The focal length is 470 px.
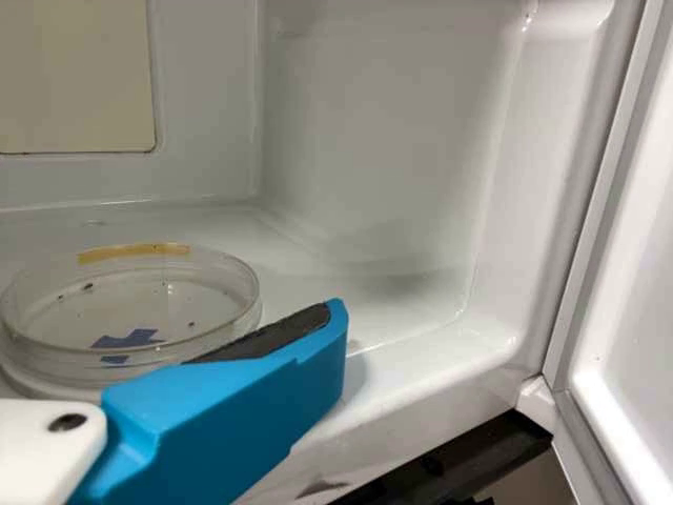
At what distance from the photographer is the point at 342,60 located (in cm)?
28.5

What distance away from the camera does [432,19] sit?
225 mm

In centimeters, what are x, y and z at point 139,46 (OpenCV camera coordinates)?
(-13.1, -13.7, 31.8)

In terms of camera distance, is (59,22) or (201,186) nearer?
(59,22)

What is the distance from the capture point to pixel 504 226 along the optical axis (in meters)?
0.207

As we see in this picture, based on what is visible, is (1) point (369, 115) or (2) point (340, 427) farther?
(1) point (369, 115)

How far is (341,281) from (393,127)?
3.66 inches

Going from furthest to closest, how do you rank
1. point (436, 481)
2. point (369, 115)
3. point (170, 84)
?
point (170, 84)
point (369, 115)
point (436, 481)

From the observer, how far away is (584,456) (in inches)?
6.61

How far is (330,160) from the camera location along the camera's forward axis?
0.308 m

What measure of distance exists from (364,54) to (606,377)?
0.201 metres

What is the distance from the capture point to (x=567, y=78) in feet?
0.575

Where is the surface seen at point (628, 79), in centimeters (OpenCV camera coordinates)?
(10.2, -6.0, 16.6)

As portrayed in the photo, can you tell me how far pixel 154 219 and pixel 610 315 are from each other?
0.956 feet

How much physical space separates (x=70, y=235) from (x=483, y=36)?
266 millimetres

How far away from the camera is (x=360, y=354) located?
0.205 meters

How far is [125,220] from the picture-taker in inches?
13.27

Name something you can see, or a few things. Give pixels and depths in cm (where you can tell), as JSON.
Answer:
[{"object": "open white box", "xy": [368, 138], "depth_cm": 27.5}, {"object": "petri dish", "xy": [159, 300]}]
